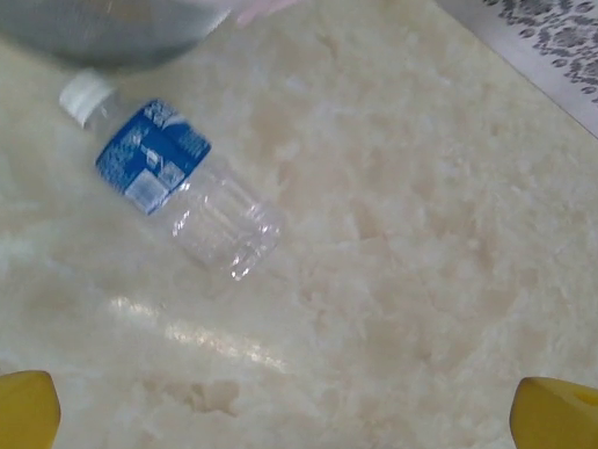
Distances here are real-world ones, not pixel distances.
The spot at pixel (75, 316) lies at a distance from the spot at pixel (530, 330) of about 48.7 centimeters.
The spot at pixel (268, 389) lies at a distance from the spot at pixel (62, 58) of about 28.4 centimeters.
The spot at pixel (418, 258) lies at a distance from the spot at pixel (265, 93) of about 21.7 centimeters.
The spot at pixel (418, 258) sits 45.4 centimeters from the camera.
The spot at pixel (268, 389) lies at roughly 36.9 centimeters from the camera.
